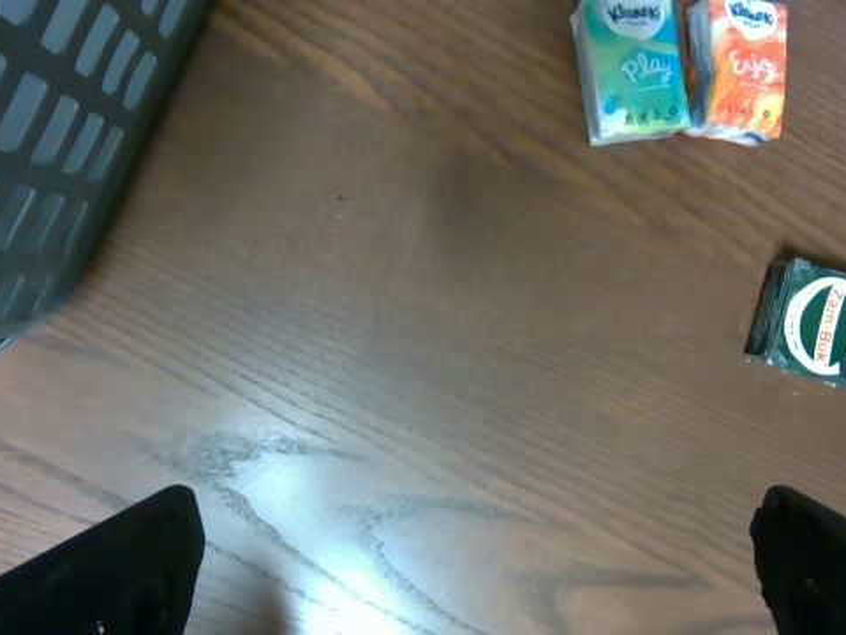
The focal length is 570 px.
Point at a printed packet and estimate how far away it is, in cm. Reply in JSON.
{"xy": [737, 27], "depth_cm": 30.2}
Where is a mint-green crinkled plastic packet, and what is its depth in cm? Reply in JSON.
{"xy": [628, 36], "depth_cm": 29.9}
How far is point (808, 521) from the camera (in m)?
0.081
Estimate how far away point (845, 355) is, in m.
0.326
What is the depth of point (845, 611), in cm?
7.5
